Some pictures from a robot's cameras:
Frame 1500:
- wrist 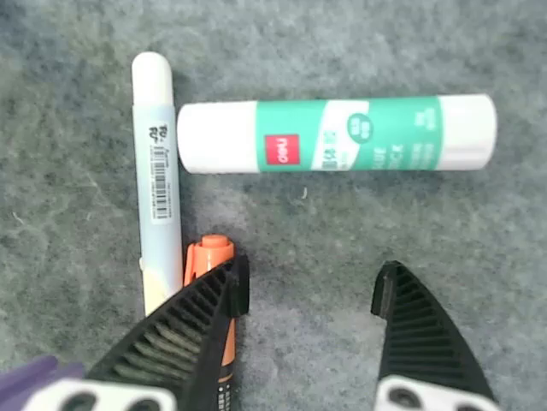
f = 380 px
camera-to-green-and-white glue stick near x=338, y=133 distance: 10.0 cm.
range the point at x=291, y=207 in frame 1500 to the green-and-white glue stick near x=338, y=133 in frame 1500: 3.1 cm.
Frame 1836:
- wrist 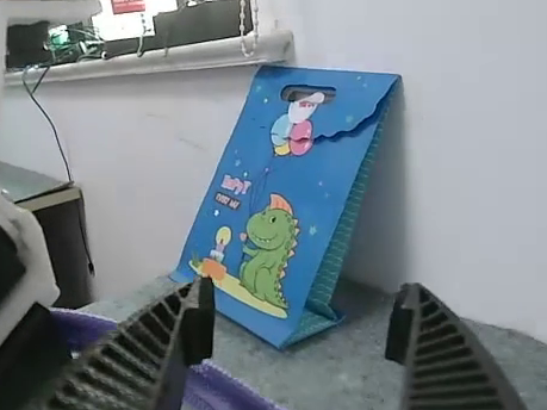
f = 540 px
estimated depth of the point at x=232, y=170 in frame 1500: 10.9 cm.
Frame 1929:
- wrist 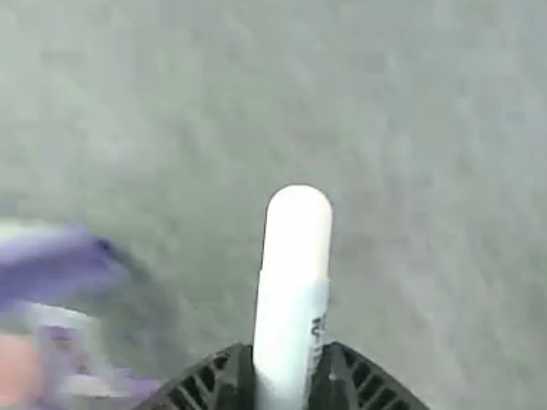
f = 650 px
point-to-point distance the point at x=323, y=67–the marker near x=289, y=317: 23.3 cm.
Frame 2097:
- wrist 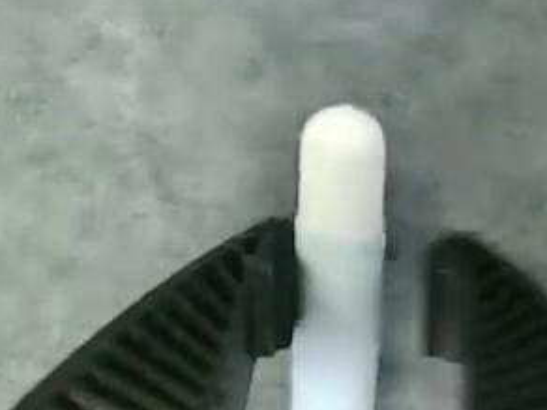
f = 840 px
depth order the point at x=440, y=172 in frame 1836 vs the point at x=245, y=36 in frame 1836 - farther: The point at x=245, y=36 in frame 1836.
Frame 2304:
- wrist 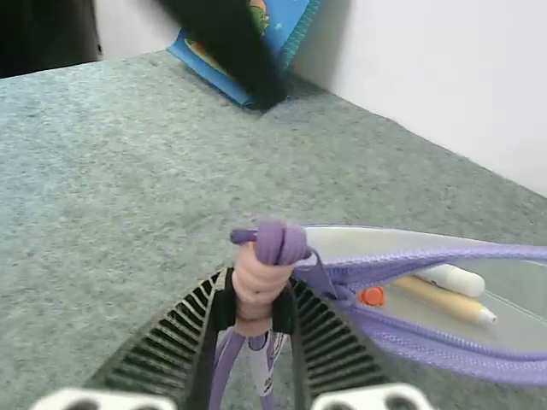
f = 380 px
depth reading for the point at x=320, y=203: 37.3 cm.
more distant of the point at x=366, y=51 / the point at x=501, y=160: The point at x=366, y=51.
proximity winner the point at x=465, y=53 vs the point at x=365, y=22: The point at x=465, y=53.
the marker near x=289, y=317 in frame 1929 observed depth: 12.0 cm.
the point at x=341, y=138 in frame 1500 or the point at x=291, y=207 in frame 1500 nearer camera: The point at x=341, y=138 in frame 1500.
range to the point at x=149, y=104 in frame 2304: 49.0 cm.
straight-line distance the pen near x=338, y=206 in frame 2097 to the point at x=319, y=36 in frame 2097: 2.2 cm.
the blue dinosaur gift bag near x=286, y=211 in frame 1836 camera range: 51.8 cm.
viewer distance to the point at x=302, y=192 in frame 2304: 38.3 cm.
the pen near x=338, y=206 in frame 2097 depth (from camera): 11.1 cm.
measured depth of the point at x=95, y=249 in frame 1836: 121.2 cm.
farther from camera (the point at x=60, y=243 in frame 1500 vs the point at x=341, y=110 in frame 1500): The point at x=60, y=243 in frame 1500.
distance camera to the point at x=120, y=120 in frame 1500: 12.6 cm.
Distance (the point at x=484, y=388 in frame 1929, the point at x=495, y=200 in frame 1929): 8.5 cm.
